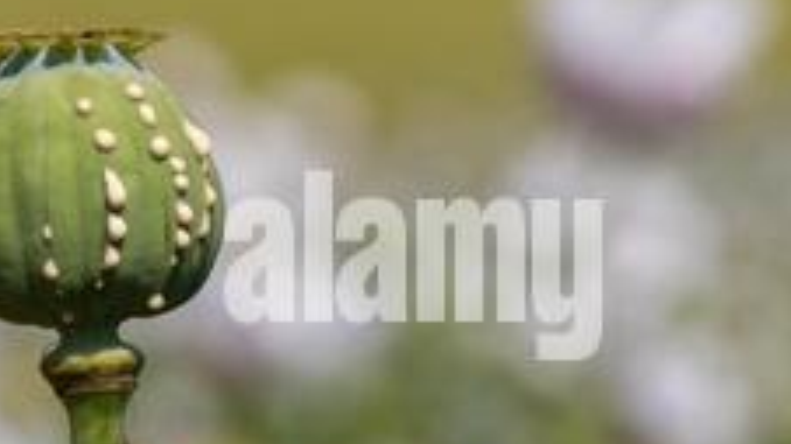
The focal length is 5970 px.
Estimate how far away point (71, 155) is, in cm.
89.1
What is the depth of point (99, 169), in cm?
89.2
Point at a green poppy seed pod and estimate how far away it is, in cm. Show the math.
Pixel: (75, 187)
Endpoints: (36, 36), (113, 340)
Apparent size = sqrt((113 - 36)^2 + (340 - 36)^2) = 314 px
Real size ≈ 4.7 cm
Distance = focal length * real size / apparent size = 5970 * 4.7 / 314 = 89.4 cm
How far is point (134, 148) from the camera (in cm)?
89.2
